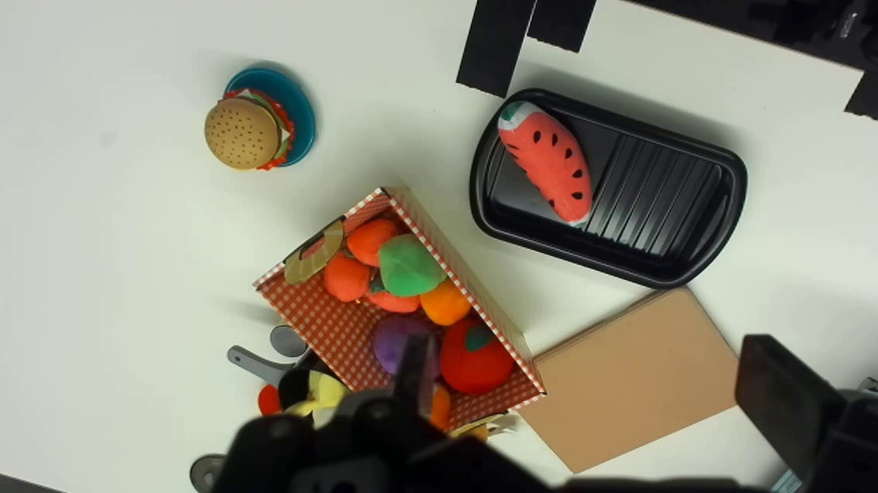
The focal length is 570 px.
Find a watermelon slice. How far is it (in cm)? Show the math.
Pixel: (537, 140)
Edges: (528, 176), (576, 140)
Apparent size = sqrt((576 - 528)^2 + (176 - 140)^2) = 60 px
Actual size: about 5.4 cm
Depth = focal length * actual size / apparent size = 570 * 5.4 / 60 = 51.3 cm
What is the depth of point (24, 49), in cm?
58.0
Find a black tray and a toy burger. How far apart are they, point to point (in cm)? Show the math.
Black tray: pixel (668, 180), depth: about 55.0 cm
Toy burger: pixel (258, 121), depth: about 52.7 cm
Offset across the image: about 39.1 cm
Depth offset = 55.0 - 52.7 = 2.3 cm
Distance = sqrt(offset across the image^2 + depth offset^2) = sqrt(39.1^2 + 2.3^2) = 39.2 cm
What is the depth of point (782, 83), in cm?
50.3
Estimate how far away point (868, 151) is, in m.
0.520
